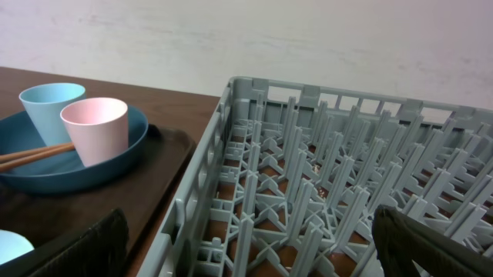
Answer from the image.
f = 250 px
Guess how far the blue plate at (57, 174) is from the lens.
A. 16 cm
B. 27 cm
B.
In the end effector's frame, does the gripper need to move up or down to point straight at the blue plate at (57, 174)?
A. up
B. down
B.
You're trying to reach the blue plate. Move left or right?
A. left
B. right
A.
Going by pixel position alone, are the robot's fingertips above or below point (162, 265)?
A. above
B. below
A.
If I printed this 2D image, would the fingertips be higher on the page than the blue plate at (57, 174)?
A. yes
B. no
B.
